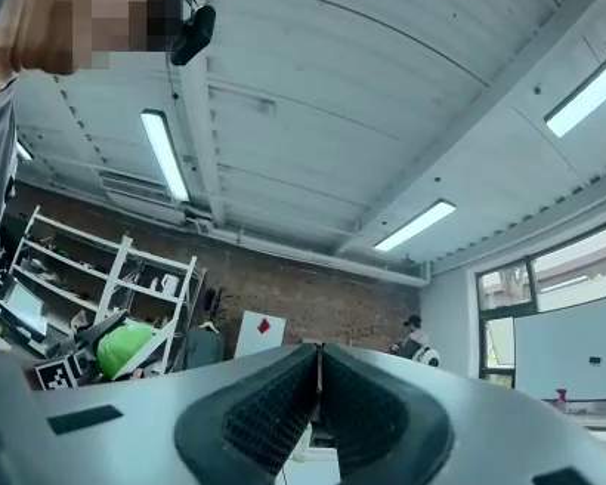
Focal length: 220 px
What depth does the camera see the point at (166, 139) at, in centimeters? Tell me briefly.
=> The distance from the camera to the point at (166, 139) is 155 cm.
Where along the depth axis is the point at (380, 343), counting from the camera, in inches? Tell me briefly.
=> Measured from the camera, the point at (380, 343) is 135 in away.
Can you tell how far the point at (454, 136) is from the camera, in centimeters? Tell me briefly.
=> Seen from the camera, the point at (454, 136) lies at a depth of 129 cm.
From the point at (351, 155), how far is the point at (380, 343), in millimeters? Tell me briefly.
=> The distance of the point at (351, 155) from the point at (380, 343) is about 3038 mm.
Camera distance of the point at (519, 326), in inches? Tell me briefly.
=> The point at (519, 326) sits 66 in from the camera.
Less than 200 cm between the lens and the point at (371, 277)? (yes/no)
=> no
